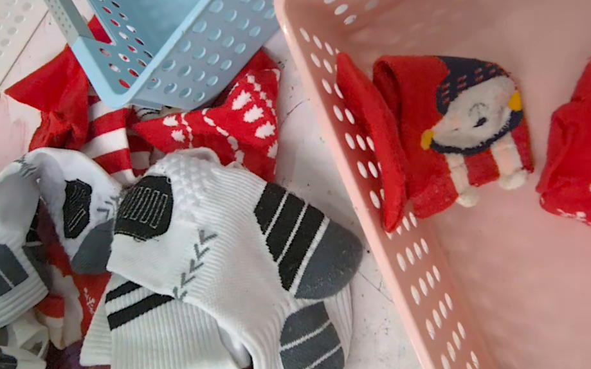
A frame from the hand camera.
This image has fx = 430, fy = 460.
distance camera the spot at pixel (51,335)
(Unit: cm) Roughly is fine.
37 cm
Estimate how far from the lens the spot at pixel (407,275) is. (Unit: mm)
203 mm
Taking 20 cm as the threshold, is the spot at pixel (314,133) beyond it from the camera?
yes
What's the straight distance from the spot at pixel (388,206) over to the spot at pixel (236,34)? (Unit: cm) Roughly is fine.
15 cm
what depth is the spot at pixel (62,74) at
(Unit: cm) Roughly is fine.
38 cm
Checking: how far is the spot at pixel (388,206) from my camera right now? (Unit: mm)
200 mm
